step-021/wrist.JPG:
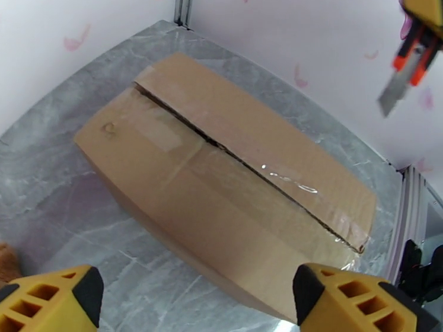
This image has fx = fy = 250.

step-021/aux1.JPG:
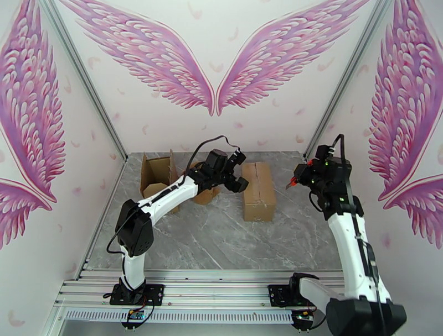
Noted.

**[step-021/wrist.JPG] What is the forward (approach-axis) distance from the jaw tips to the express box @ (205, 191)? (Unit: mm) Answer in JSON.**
{"estimate_mm": 74}

